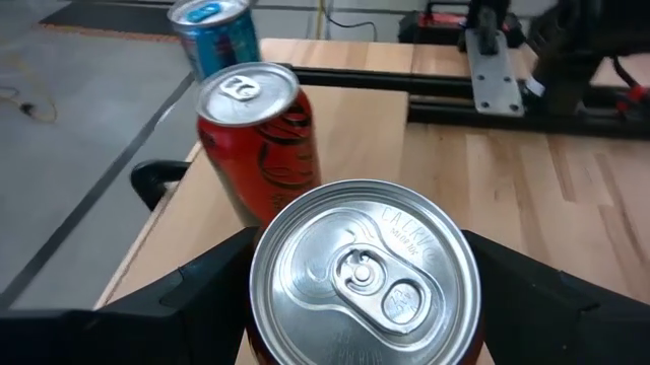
Prompt: Which of the red can @ 254,107 or the blue can @ 213,24 leaves more empty space between itself and the top of the image?
Response: the red can

Prompt: Split the photo with one vertical cut so the red can @ 254,107 and the silver can @ 367,285 land in different parts: is the red can @ 254,107 in the right or left part?
Response: left

Prompt: If the camera's view of one object were obstructed by the other after lining them up, which would be getting obstructed, the silver can @ 367,285 or the red can @ 254,107?
Response: the red can

Prompt: If a person looks straight into the lens, is the silver can @ 367,285 on their right side relative to the red can @ 254,107?
Response: no

Prompt: If you ran a tape measure from the lens to each object, which of the red can @ 254,107 or the silver can @ 367,285 would give the larger reading?
Response: the red can

Prompt: If you crop this photo a little at a time from the top edge, which of the silver can @ 367,285 or the blue can @ 213,24 gets cut off first?
Response: the blue can

